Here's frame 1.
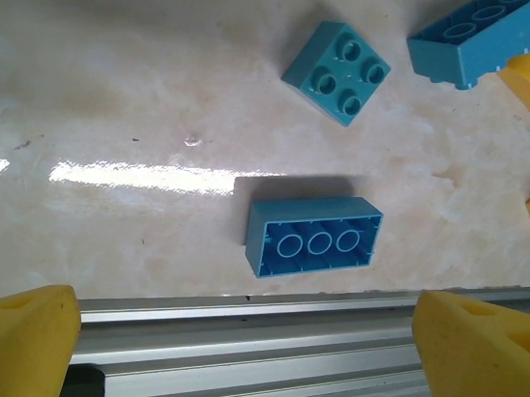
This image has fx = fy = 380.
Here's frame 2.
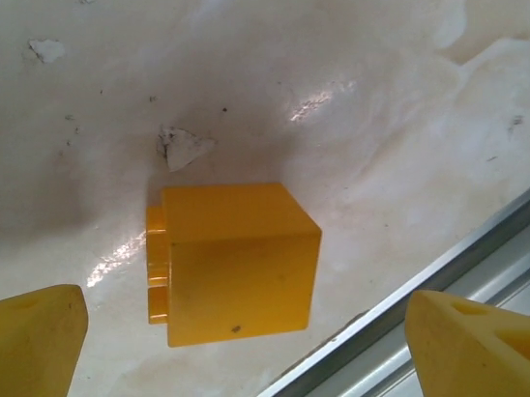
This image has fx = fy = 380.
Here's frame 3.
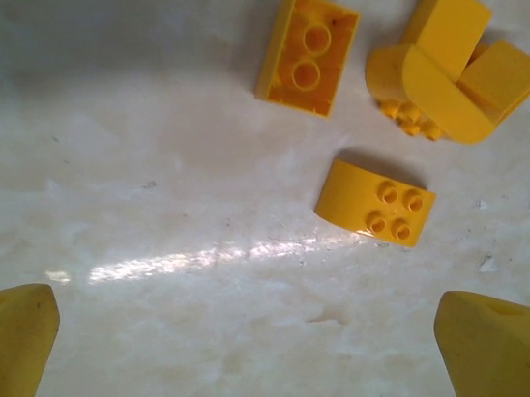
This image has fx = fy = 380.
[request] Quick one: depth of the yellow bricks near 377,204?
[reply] 0.192 m
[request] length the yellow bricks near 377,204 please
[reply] 0.058 m
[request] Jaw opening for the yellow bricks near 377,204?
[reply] 0.031 m
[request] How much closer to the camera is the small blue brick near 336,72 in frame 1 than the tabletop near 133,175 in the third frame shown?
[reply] 0.025 m
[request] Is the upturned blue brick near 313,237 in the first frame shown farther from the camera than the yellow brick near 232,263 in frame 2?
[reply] yes
